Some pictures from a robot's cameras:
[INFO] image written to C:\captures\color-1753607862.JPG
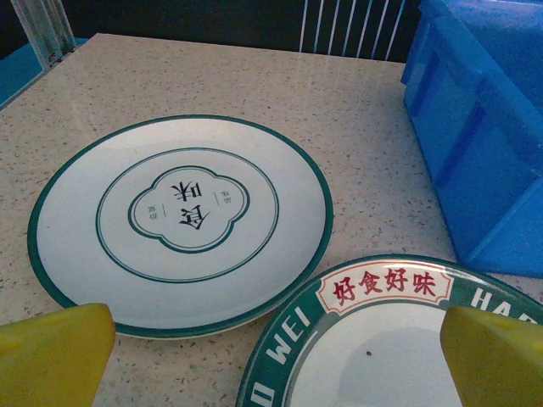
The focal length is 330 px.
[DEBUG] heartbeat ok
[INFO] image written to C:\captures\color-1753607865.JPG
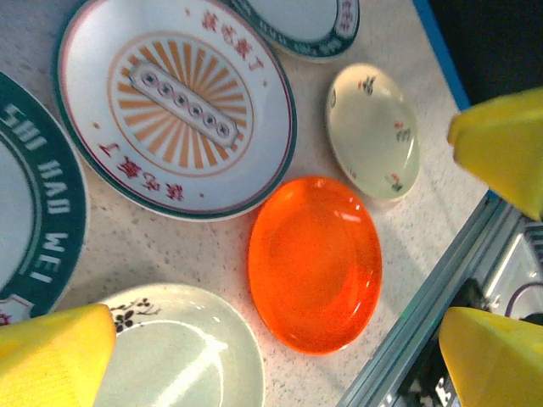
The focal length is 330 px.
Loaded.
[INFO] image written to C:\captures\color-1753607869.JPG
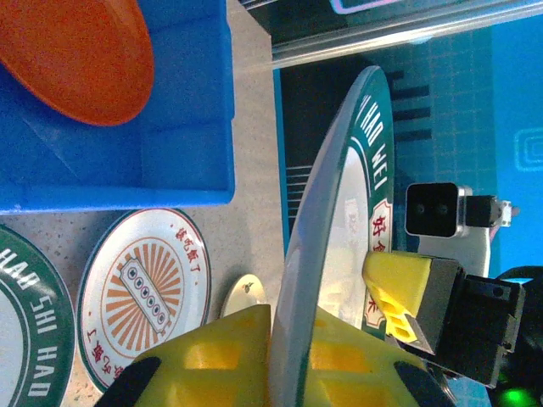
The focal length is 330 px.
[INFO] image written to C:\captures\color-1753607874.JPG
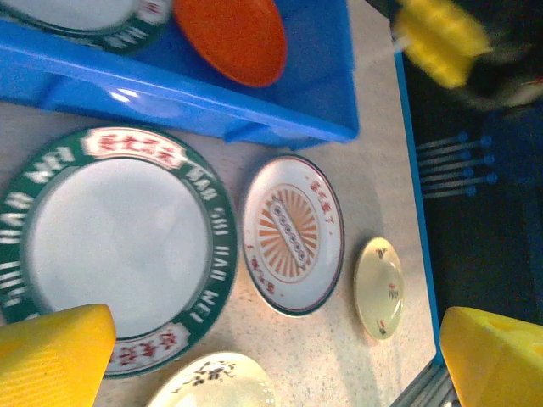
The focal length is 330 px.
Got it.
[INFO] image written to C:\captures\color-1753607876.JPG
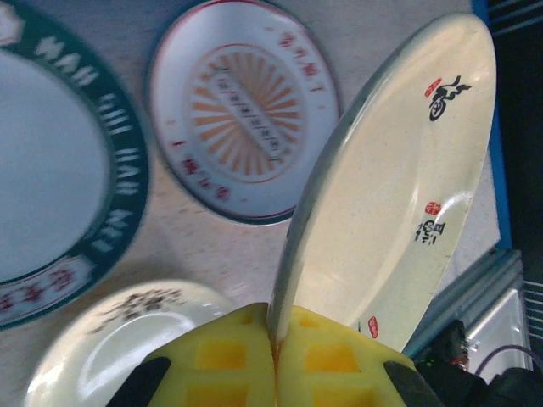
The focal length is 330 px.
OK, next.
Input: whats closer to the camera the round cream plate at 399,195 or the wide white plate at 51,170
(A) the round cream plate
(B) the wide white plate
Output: A
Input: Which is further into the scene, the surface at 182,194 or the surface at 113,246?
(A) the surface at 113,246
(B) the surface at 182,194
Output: B
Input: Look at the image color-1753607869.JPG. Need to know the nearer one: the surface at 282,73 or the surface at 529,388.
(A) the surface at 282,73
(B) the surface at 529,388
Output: B
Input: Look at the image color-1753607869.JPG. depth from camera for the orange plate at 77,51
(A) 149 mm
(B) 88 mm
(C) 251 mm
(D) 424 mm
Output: C
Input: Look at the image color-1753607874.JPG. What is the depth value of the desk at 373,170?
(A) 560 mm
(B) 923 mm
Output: A
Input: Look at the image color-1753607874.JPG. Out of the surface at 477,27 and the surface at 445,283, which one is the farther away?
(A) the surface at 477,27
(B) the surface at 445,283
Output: B
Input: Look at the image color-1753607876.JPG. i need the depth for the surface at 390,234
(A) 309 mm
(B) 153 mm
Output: B
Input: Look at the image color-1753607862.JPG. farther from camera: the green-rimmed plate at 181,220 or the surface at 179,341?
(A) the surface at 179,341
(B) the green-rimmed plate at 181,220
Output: B
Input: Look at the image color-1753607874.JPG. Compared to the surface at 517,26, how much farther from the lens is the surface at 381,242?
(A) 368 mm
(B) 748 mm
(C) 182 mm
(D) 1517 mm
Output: A
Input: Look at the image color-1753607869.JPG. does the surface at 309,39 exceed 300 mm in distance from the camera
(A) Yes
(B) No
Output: A
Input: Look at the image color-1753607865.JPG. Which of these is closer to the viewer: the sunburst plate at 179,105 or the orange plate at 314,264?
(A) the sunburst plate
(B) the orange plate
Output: A
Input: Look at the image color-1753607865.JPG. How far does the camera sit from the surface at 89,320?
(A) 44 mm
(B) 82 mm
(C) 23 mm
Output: B
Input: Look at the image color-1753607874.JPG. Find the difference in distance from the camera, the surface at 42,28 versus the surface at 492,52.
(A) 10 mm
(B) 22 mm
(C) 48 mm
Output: C
